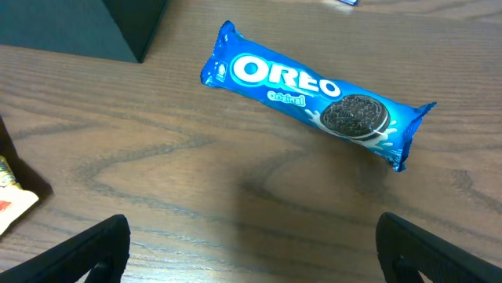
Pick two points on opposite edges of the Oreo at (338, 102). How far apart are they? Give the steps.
Actual size ≈ 17.1 cm
Edges: (213, 48), (413, 135)
Size in pixels = √((413 − 213)² + (135 − 48)²) = 218 px
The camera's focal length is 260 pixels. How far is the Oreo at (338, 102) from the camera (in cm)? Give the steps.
Distance from the camera = focal length × actual size ÷ size in pixels = 260 × 17.1 ÷ 218 = 20.4 cm
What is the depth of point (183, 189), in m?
0.205
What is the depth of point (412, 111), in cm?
18.6
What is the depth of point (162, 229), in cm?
19.3
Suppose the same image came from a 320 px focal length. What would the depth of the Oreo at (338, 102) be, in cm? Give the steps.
Distance from the camera = focal length × actual size ÷ size in pixels = 320 × 17.1 ÷ 218 = 25.1 cm
